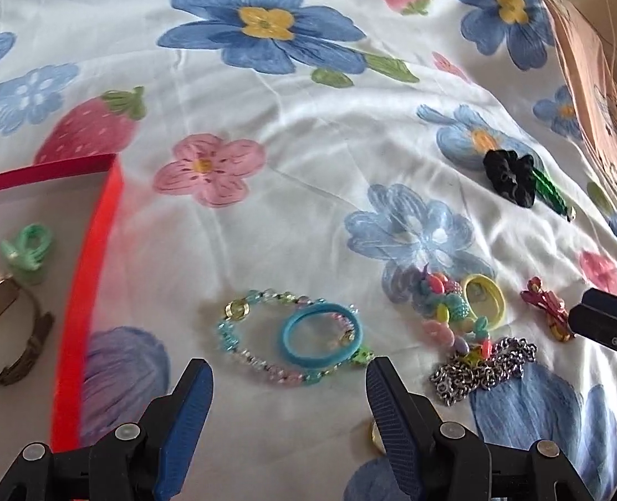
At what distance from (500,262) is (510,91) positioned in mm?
509

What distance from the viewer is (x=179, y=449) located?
0.071m

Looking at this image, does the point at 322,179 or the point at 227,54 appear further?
the point at 227,54

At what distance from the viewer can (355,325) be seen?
17.2cm

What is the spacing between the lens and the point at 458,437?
0.068 metres

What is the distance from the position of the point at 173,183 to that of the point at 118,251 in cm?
6.5

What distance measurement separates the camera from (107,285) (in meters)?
0.169

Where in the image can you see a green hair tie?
(29, 243)

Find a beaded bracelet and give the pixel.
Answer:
(240, 337)

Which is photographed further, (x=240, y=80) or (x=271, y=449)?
(x=240, y=80)

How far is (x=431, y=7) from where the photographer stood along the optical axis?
1.602 ft

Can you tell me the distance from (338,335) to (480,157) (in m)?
0.264

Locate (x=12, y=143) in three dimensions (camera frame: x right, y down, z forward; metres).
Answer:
(-0.294, -0.117, 0.235)

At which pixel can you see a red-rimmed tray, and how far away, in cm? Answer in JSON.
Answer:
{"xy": [101, 243], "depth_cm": 17.4}

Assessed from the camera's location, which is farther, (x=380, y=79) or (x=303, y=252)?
(x=380, y=79)

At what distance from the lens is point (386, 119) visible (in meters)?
0.314

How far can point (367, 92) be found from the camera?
341mm

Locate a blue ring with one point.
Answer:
(320, 337)

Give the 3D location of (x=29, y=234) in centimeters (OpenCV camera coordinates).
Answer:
(-18.3, -1.5, 17.0)

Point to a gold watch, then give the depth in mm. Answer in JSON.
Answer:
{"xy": [1, 331], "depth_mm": 137}

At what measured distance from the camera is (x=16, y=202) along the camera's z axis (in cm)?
19.2
